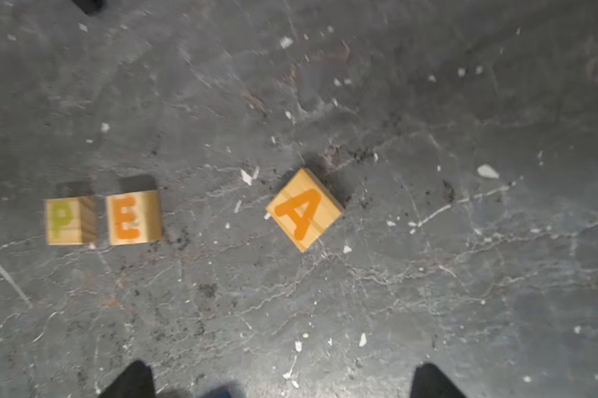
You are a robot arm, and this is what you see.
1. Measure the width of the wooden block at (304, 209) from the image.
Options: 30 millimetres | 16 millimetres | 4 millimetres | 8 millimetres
30 millimetres
